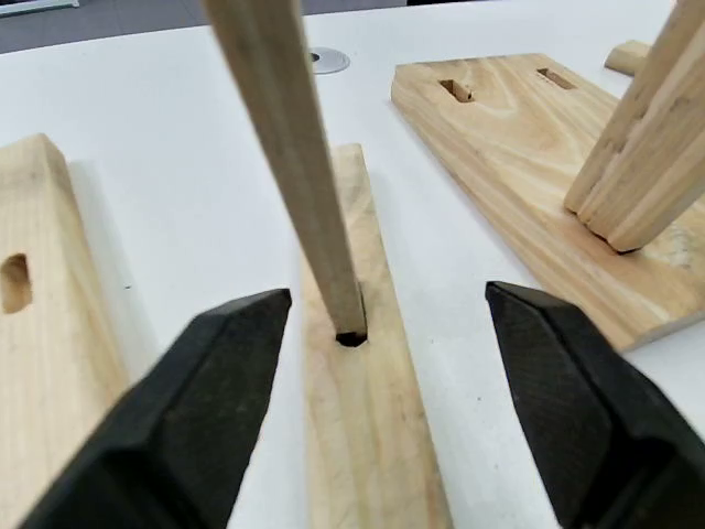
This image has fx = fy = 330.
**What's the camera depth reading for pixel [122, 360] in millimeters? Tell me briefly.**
Pixel [122, 360] appears at a camera distance of 144 mm.

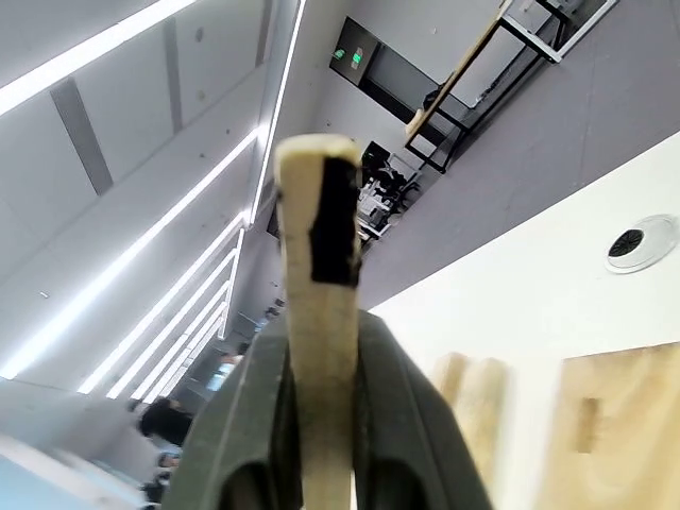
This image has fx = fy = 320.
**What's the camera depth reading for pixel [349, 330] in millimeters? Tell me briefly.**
Pixel [349, 330] appears at a camera distance of 63 mm.

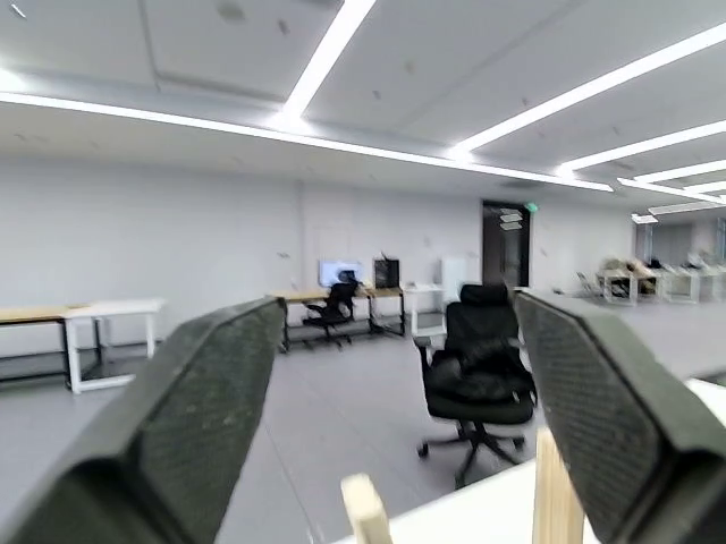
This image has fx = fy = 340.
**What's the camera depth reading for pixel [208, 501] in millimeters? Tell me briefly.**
Pixel [208, 501] appears at a camera distance of 62 mm.

